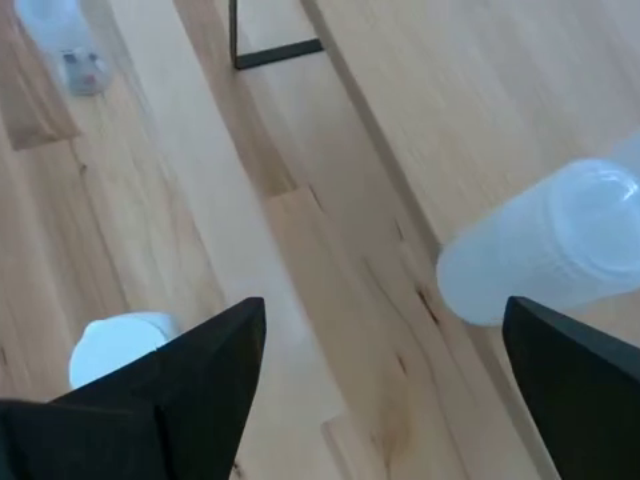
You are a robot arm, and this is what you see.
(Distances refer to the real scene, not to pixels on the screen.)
Please estimate how far the spot at [568, 235] lies from the spot at [334, 298]. Reply in plain English.
Straight-line distance, the spot at [568, 235] to the spot at [334, 298]: 19.2 centimetres.
The spot at [71, 304] from the spot at [183, 412], distance? Reply in plain English.
In the real scene, the spot at [71, 304] and the spot at [183, 412] are separated by 23.3 centimetres, point to point.
i need the depth for the spot at [568, 235]
Reply in plain English.
In camera coordinates, the spot at [568, 235] has a depth of 11.0 centimetres.
What's the z-distance of the spot at [183, 412] from the camera? Reply in plain English.
The spot at [183, 412] appears at a camera distance of 6.5 centimetres.
Checking: how far is the spot at [334, 298] from my camera right now? Reply in plain English.
The camera is separated from the spot at [334, 298] by 29.0 centimetres.
What distance is the spot at [446, 207] from the camera at? Reply in plain English.
The range from the camera to the spot at [446, 207] is 15.6 centimetres.
What's the depth to the spot at [562, 356]? Reply in plain English.
The spot at [562, 356] appears at a camera distance of 7.9 centimetres.
